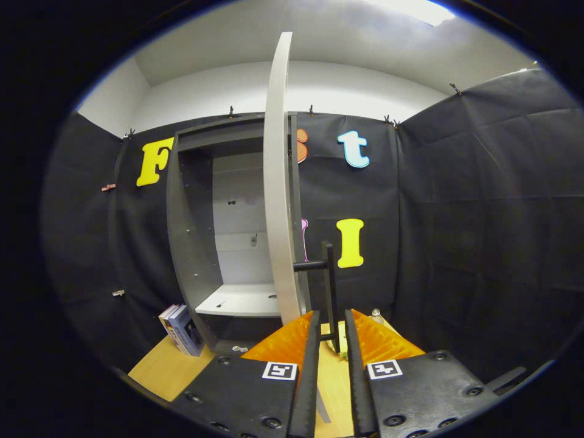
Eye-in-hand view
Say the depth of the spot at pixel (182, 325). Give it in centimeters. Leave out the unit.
56.4
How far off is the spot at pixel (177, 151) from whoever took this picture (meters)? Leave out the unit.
0.513
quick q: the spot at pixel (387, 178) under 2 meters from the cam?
yes
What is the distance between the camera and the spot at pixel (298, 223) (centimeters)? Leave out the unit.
48.4
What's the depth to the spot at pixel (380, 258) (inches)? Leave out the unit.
44.2
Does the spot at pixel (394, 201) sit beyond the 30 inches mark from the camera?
yes
